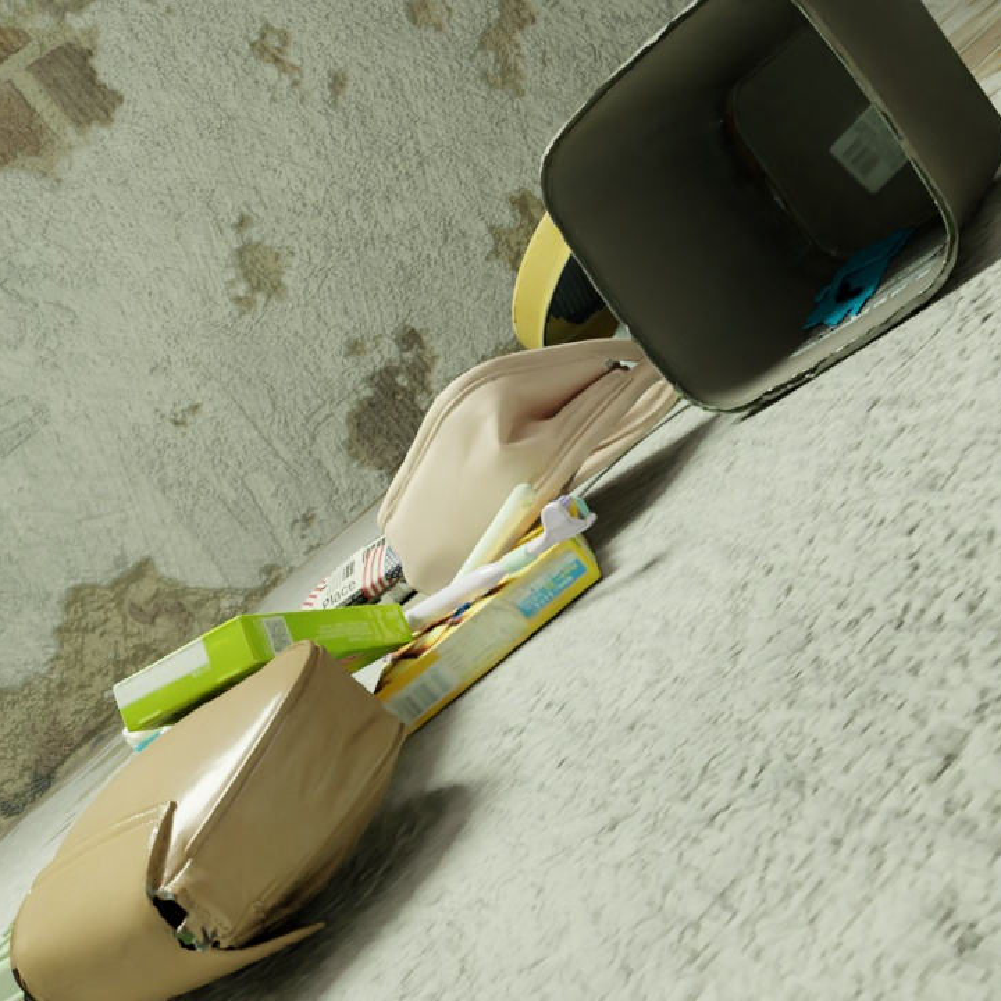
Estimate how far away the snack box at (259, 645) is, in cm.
66.4
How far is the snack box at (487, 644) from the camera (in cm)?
71.6
